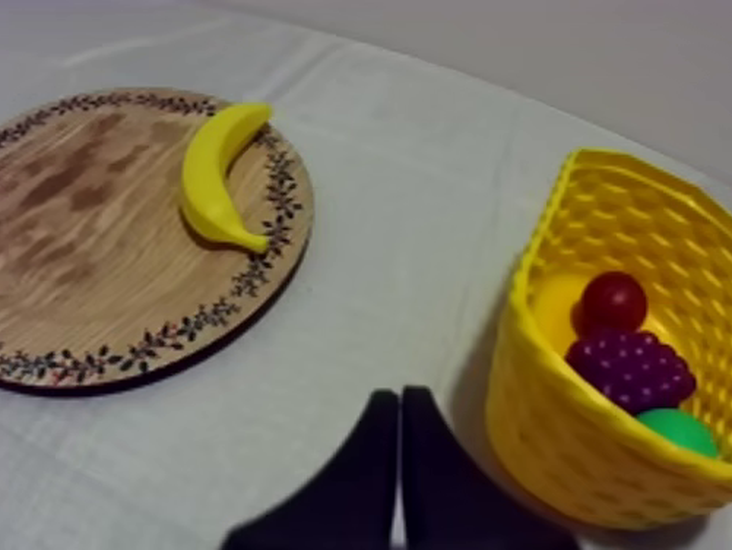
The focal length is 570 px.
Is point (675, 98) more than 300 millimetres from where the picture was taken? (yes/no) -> yes
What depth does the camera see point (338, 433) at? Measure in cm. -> 28.8
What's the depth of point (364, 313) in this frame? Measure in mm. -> 346
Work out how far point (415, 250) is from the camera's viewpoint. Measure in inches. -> 15.5
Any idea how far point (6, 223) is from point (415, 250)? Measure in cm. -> 29.6
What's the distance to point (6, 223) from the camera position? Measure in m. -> 0.343
